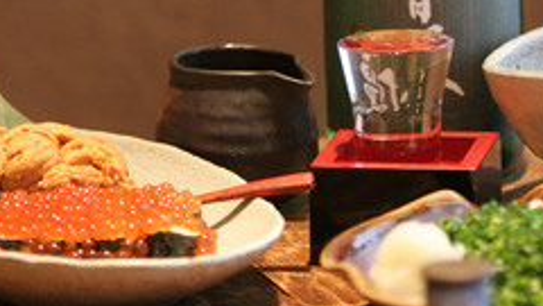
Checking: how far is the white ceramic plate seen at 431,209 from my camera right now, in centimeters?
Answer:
I'd say 120.3 centimeters.
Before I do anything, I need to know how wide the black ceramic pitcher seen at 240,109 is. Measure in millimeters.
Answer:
Around 80 millimeters across.
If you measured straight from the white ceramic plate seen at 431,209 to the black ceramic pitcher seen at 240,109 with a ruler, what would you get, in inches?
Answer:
~6.6 inches
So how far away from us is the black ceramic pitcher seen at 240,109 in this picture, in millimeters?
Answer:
Roughly 1343 millimeters.
